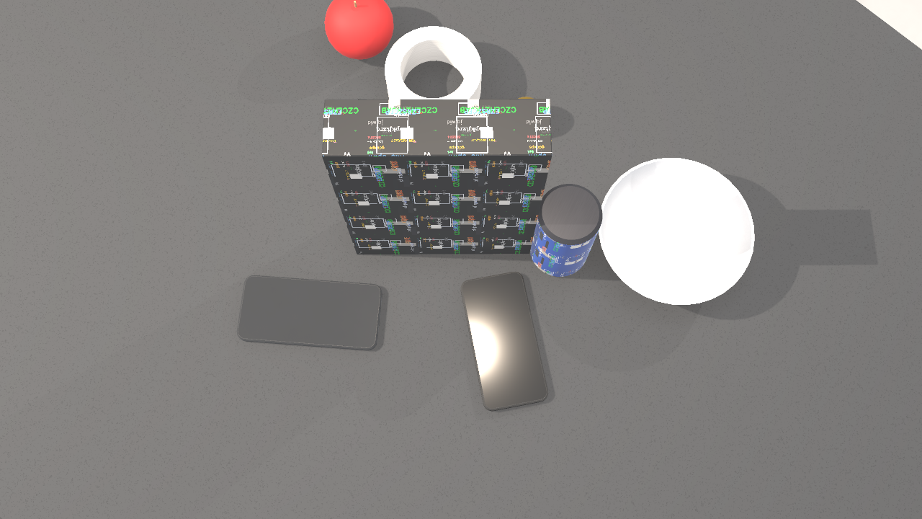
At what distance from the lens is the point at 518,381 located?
38.94 inches

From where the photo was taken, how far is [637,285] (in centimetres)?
100.5

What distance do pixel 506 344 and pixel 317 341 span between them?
20.6 centimetres

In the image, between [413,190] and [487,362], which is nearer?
[413,190]

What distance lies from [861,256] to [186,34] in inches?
33.09

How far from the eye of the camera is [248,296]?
1.018m

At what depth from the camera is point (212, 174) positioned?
107.1cm

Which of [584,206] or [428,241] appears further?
[428,241]

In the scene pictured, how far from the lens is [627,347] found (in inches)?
39.72

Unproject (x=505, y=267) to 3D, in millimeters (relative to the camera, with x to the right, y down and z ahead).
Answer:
(50, 9, 1037)

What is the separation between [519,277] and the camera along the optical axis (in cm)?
102.4

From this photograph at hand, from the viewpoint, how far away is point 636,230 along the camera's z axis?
3.428ft

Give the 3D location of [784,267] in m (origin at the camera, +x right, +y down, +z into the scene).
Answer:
(0.366, 0.009, 1.036)

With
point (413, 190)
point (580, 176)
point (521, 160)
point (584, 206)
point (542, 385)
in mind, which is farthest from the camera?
point (580, 176)

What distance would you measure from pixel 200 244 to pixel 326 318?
0.569ft

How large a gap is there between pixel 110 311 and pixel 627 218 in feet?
1.936

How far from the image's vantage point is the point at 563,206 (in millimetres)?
928
